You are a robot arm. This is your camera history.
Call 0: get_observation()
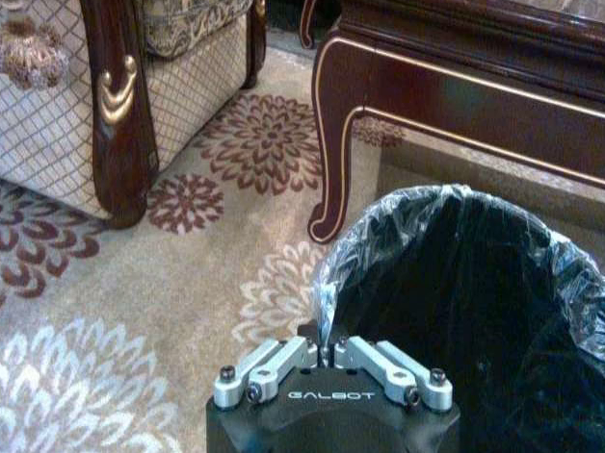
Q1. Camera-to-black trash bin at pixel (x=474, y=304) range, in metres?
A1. approximately 0.244 metres

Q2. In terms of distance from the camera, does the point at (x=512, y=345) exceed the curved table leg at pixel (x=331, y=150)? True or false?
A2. false

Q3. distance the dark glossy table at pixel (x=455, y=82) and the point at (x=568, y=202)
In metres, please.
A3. approximately 0.944 metres

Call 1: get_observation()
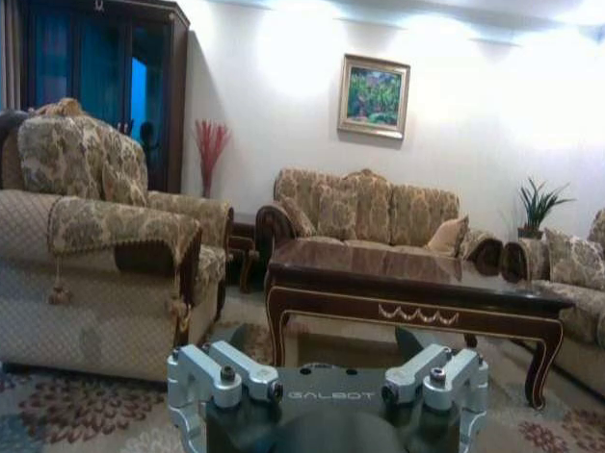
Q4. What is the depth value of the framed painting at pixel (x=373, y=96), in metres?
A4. approximately 3.675 metres

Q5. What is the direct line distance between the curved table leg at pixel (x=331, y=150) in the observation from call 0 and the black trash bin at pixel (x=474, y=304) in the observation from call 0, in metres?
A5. approximately 0.532 metres

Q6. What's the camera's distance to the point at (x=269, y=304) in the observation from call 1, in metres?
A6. approximately 1.713 metres

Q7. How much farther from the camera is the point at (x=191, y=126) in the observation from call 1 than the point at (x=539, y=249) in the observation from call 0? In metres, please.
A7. 3.466 metres

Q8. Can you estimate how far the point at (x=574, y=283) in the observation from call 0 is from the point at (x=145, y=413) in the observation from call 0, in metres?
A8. approximately 0.624 metres

